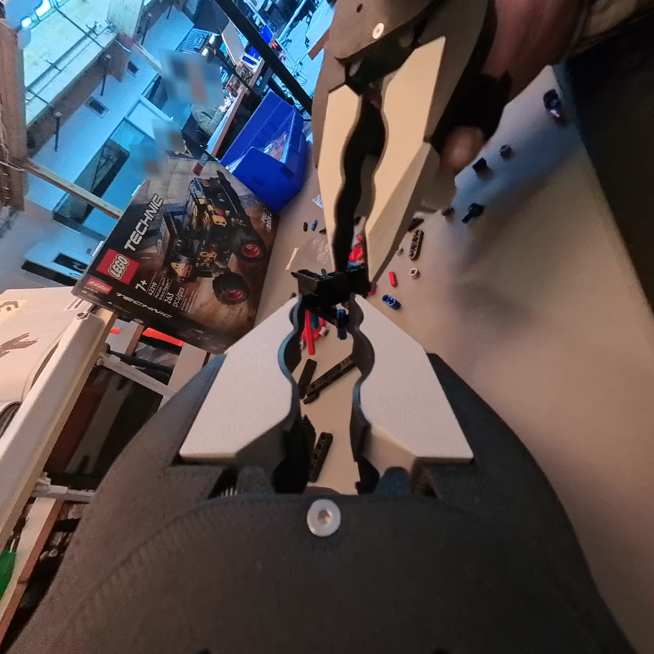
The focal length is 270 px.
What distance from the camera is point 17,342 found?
28.8 centimetres

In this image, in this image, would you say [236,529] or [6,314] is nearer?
[236,529]

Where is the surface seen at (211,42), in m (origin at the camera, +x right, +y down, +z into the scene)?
(-0.949, -2.332, 2.245)

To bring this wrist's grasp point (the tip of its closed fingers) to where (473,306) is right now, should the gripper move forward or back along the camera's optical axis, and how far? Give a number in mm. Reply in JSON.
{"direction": "forward", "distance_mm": 30}

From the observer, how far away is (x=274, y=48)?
348.7cm

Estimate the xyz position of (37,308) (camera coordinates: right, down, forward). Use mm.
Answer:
(-349, -22, 331)

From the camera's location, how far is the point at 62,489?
0.252m

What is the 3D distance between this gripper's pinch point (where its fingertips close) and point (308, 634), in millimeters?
128

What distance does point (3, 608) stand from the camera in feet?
3.403

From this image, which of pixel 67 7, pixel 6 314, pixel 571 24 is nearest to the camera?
pixel 571 24

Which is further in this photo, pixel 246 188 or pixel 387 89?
pixel 246 188

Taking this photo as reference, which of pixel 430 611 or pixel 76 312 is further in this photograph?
pixel 76 312

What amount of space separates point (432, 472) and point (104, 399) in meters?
1.475

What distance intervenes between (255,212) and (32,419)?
37.5cm

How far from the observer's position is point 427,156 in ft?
0.390

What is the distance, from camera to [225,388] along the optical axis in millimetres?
80

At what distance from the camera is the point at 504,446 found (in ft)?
0.213

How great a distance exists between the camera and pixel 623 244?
0.139m

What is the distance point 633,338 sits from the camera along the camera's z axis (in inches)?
4.87

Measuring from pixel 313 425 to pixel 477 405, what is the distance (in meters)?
0.184

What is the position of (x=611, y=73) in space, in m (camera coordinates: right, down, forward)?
(0.167, -0.148, 0.161)

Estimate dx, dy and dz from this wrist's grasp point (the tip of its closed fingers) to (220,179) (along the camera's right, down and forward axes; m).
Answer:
(-0.162, -0.209, 0.267)

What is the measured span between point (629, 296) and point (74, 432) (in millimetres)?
1555

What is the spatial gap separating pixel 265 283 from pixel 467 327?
12.80 inches

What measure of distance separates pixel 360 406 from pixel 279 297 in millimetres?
322

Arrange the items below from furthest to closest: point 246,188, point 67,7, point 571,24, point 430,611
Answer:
point 67,7 → point 246,188 → point 571,24 → point 430,611

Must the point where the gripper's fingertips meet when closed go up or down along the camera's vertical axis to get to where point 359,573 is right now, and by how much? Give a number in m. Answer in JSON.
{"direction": "down", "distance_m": 0.054}
